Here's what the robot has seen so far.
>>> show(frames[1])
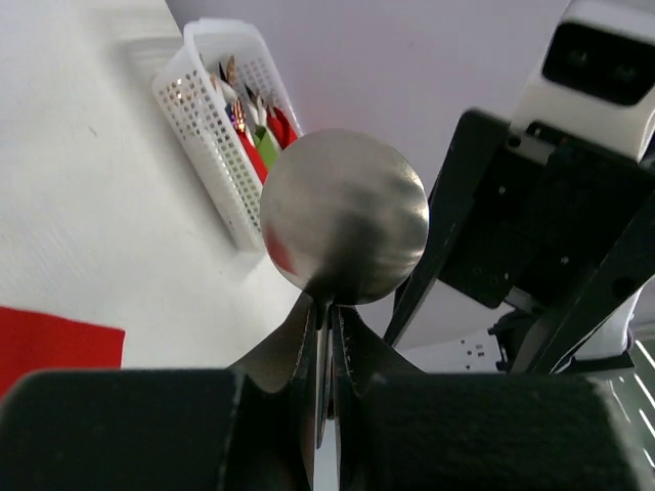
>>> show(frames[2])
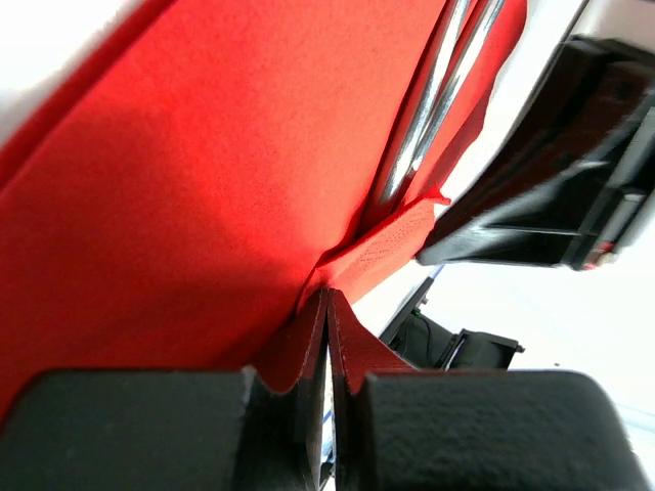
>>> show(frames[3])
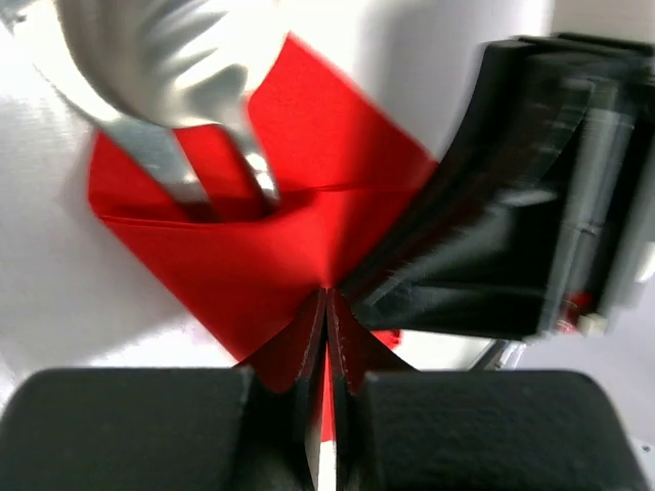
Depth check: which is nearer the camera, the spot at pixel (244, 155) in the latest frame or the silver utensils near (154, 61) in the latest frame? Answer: The nearer to the camera, of the spot at pixel (244, 155) in the latest frame and the silver utensils near (154, 61) in the latest frame, is the silver utensils near (154, 61) in the latest frame.
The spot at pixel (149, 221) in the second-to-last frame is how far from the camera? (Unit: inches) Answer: From the lens, the spot at pixel (149, 221) in the second-to-last frame is about 2.4 in away.
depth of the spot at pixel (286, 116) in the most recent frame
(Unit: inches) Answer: The distance between the lens and the spot at pixel (286, 116) in the most recent frame is 4.7 in.
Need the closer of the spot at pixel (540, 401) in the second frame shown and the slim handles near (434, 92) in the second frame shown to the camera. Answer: From the camera's viewpoint, the closer of the spot at pixel (540, 401) in the second frame shown and the slim handles near (434, 92) in the second frame shown is the spot at pixel (540, 401) in the second frame shown.
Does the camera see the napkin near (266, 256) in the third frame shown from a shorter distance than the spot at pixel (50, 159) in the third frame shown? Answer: no
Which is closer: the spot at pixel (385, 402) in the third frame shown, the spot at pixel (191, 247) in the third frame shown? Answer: Looking at the spot at pixel (385, 402) in the third frame shown and the spot at pixel (191, 247) in the third frame shown, what sits nearer the lens is the spot at pixel (385, 402) in the third frame shown.
